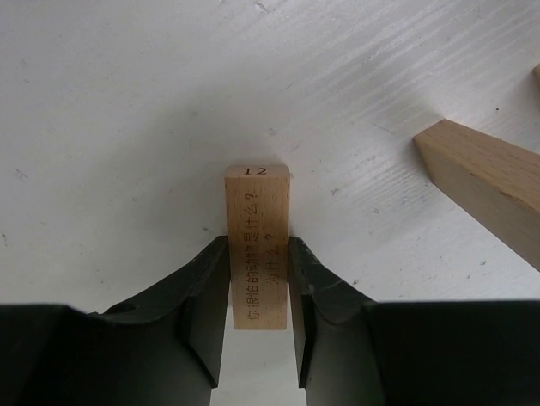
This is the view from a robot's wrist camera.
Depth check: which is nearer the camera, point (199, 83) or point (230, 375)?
point (199, 83)
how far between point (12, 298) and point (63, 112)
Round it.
10 centimeters
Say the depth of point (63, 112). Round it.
13 centimeters
